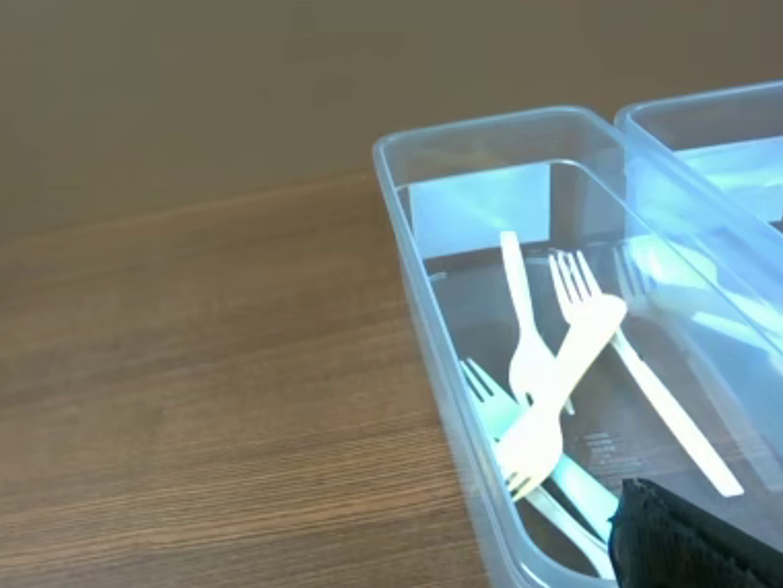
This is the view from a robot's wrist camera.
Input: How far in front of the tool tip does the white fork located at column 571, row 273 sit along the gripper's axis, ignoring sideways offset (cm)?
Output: approx. 30.2 centimeters
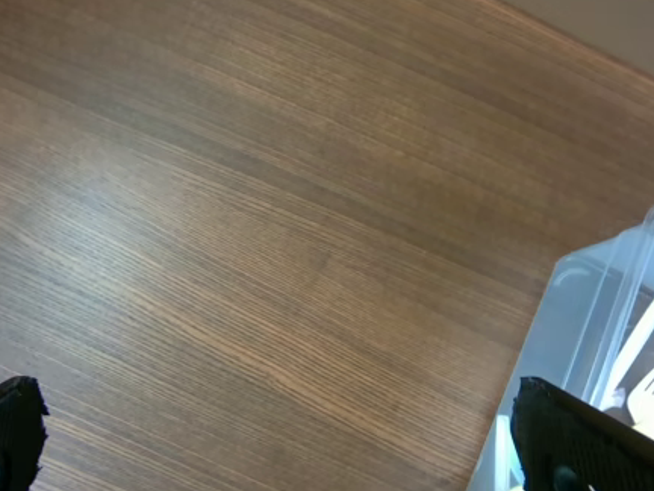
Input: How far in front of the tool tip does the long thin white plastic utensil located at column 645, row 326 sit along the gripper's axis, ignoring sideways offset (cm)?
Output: approx. 21.8 centimeters
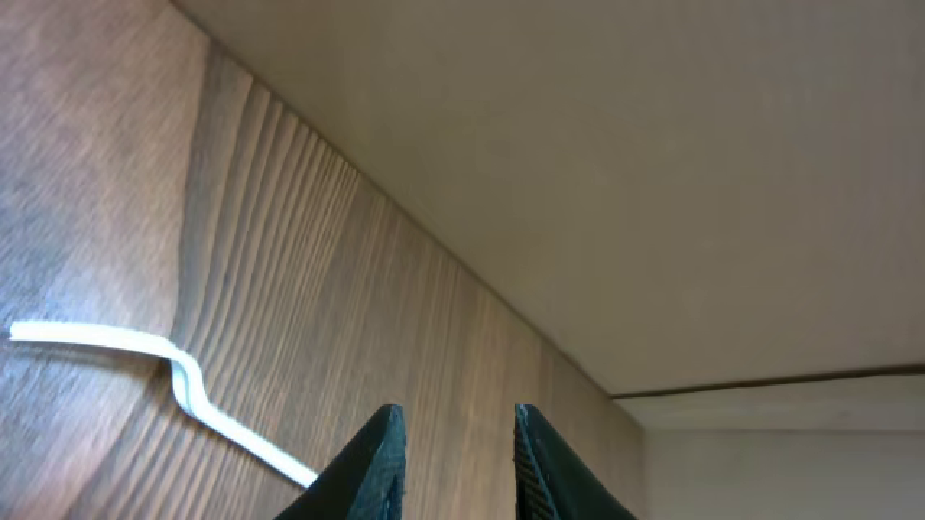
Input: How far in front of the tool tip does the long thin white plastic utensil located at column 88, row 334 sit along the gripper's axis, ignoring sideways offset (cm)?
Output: approx. 5.2 centimeters
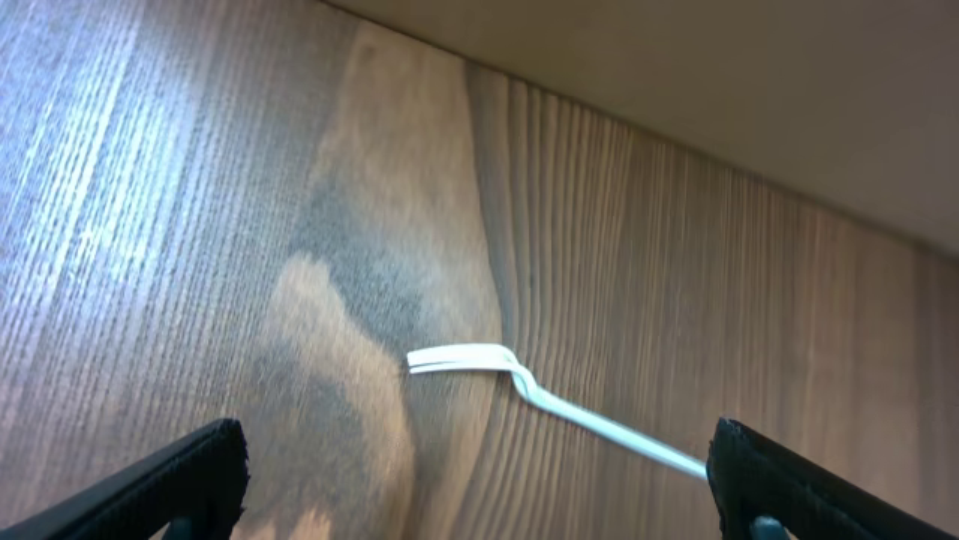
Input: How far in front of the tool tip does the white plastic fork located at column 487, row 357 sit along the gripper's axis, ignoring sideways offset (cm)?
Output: approx. 10.6 centimeters
